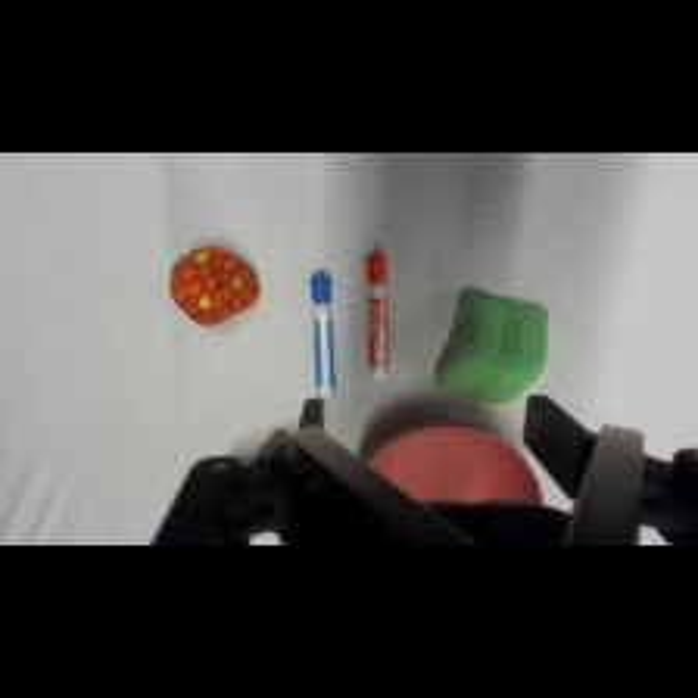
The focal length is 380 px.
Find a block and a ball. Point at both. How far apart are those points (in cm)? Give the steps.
Block: pixel (493, 344), depth ≈ 32.6 cm
Ball: pixel (213, 285), depth ≈ 31.9 cm
Difference across the image ≈ 24.5 cm
Depth difference = 32.6 - 31.9 = 0.7 cm
Straight-line distance = sqrt(difference across the image^2 + depth difference^2) = sqrt(24.5^2 + 0.7^2) = 24.5 cm
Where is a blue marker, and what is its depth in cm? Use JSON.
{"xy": [322, 331], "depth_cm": 36.2}
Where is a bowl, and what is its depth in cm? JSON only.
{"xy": [453, 468], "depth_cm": 39.8}
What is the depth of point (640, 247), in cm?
34.0
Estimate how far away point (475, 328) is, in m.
0.331
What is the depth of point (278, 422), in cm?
40.2
